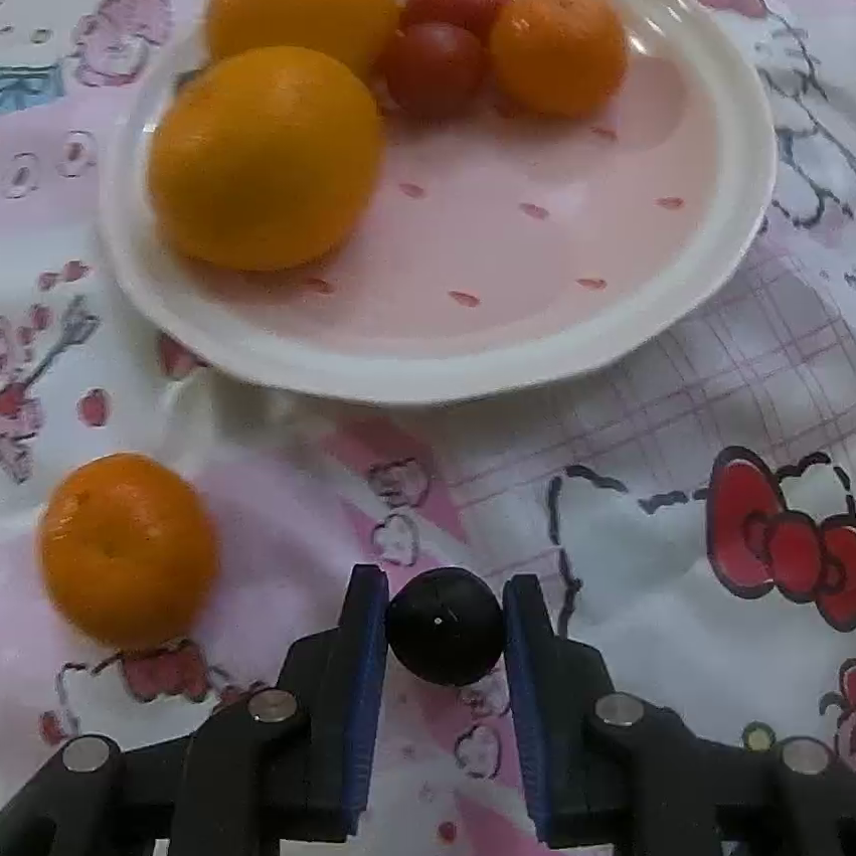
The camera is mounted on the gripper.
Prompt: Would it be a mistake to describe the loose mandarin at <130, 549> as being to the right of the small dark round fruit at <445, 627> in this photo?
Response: yes

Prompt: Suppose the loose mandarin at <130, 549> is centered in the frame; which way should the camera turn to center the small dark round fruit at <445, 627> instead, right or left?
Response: right

